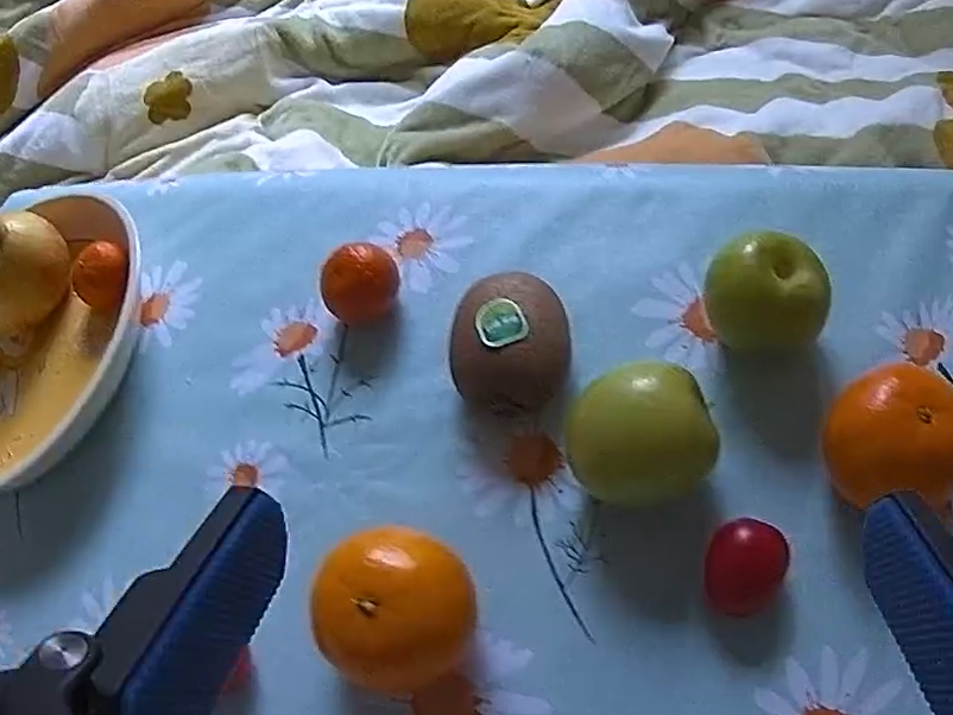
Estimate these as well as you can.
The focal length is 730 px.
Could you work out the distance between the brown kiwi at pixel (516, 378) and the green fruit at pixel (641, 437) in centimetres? Approx. 6.0 centimeters
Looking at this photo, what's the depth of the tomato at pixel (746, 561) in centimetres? Approx. 23.3 centimeters
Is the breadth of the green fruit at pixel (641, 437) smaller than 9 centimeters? Yes
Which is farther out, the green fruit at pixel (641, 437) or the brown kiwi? The brown kiwi
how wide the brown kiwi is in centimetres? Approx. 4.8 centimeters
